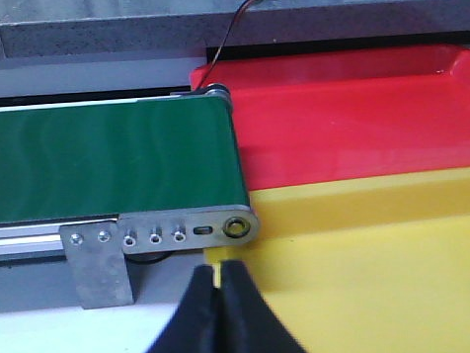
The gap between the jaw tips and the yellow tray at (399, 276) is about 9.4 inches.
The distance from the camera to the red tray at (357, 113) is 20.3 inches.
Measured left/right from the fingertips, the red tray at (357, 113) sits 5.7 inches right.
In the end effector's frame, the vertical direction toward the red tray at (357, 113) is down.
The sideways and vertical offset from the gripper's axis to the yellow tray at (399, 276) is 4.6 inches right and 4.2 inches down.
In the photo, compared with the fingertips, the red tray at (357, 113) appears higher.
